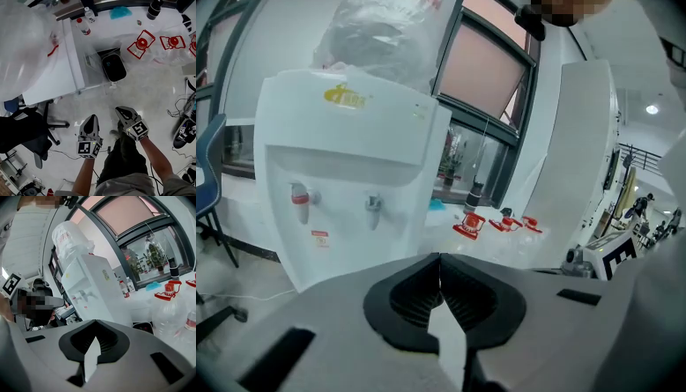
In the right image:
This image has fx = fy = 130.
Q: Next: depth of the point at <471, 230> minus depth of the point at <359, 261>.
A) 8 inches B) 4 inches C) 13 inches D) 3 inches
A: C
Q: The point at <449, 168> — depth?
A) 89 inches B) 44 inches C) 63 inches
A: B
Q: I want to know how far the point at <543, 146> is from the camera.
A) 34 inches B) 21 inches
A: A
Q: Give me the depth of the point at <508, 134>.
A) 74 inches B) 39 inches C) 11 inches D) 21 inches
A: B
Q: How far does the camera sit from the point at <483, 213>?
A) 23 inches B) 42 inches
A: B
